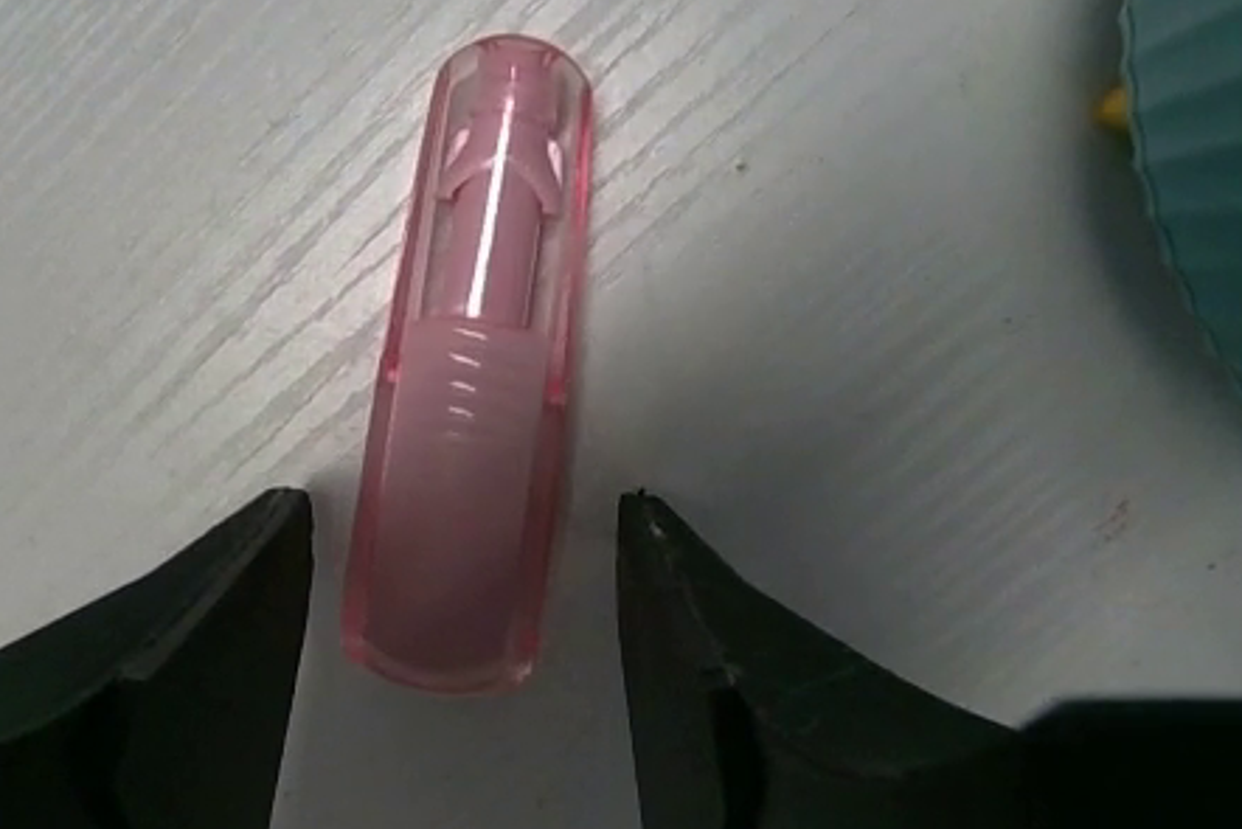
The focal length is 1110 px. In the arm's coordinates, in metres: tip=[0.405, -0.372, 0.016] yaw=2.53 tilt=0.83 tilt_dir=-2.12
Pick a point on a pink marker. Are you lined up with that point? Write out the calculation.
Pink marker: at (453, 524)
Going straight down, the gripper lands at: (458, 516)
Offset right in the image ≈ 0.000 m
Offset up in the image ≈ 0.000 m
Image right, in the arm's axes = (cos(yaw), sin(yaw)) = (cos(2.53), sin(2.53)) = (-0.819, 0.574)
Image up, in the arm's axes = (-sin(yaw), cos(yaw)) = (-0.574, -0.819)
Move = offset right × image right + offset up × image up = 0.000 × (-0.819, 0.574) + 0.000 × (-0.574, -0.819) = (0.000, 0.000) m
New position = tip + move = (0.405, -0.372) + (0.000, 0.000) = (0.405, -0.372) m
Distance to move = √(0.000² + 0.000²) = 0.000 m
Lined up (within 0.02 m)? 0.000 < 0.02, so yes
